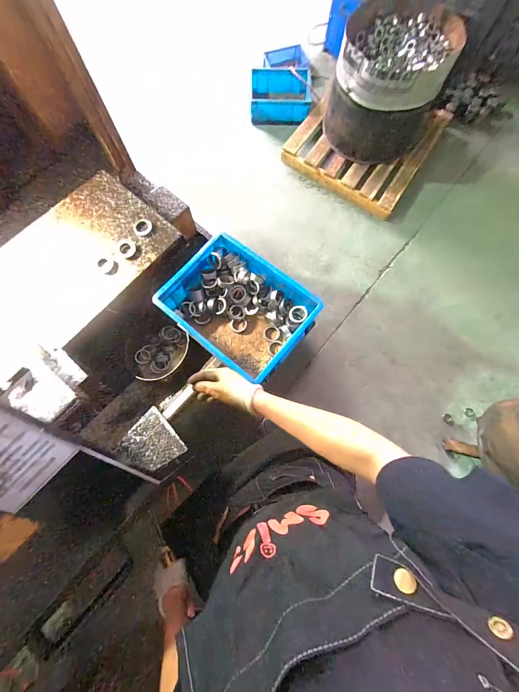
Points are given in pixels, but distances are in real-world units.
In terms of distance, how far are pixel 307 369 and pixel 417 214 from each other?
3.735 feet

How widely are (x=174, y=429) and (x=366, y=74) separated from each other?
1735 mm

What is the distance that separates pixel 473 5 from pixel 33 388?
275.7cm

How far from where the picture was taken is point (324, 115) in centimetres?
166.2

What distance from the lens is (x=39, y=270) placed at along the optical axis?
0.689m

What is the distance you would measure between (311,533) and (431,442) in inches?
52.52

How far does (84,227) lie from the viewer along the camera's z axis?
723 millimetres

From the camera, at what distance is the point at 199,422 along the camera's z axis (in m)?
0.672

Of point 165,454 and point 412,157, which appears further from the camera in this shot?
point 412,157

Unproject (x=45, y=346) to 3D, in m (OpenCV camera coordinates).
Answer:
(-0.488, 0.000, 0.629)

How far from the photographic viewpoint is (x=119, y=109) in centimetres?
153.5

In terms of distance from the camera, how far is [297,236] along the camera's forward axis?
165.8 cm

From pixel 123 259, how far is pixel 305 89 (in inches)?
75.62

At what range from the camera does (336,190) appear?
168.9 centimetres

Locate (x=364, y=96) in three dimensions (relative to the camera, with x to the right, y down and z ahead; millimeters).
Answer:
(515, -1219, 1352)

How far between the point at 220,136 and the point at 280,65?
2.174 ft

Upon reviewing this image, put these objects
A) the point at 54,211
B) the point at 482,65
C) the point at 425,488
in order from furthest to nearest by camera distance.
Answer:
the point at 482,65, the point at 54,211, the point at 425,488

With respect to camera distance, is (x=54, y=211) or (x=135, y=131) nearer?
(x=54, y=211)

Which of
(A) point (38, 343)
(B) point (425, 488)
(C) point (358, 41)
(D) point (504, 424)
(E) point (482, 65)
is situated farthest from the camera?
(E) point (482, 65)

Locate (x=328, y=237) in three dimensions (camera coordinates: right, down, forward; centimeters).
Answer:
(41.7, -65.4, 166.4)

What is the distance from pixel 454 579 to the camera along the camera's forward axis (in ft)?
0.946

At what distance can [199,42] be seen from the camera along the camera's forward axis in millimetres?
1834

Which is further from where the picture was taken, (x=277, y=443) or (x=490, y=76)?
(x=490, y=76)
